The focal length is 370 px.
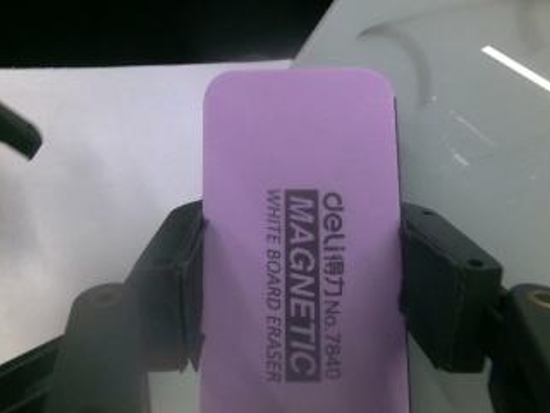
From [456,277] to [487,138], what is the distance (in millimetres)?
51

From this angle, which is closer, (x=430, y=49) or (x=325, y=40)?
(x=430, y=49)

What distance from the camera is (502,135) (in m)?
0.097

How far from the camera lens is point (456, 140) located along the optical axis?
10.4 cm

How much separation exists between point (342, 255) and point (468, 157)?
0.049 meters

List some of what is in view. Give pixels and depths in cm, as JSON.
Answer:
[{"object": "whiteboard", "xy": [521, 147], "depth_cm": 9.4}, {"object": "eraser", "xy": [301, 214], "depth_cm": 8.3}]

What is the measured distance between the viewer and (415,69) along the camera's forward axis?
113mm

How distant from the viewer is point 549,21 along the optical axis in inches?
3.62

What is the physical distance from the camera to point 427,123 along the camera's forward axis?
11.0 centimetres

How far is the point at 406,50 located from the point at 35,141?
217mm

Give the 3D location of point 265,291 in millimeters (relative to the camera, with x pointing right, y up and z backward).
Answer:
(-2, -18, -80)

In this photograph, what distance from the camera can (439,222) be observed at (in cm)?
8.3

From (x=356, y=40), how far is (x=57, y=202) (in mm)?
246

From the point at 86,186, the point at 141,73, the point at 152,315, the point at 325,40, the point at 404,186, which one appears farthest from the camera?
the point at 141,73

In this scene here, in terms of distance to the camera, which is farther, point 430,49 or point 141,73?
point 141,73

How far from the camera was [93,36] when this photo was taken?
72.5cm

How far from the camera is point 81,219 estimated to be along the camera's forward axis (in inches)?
10.60

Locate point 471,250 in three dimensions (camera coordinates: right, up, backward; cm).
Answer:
(3.7, -0.8, -7.1)
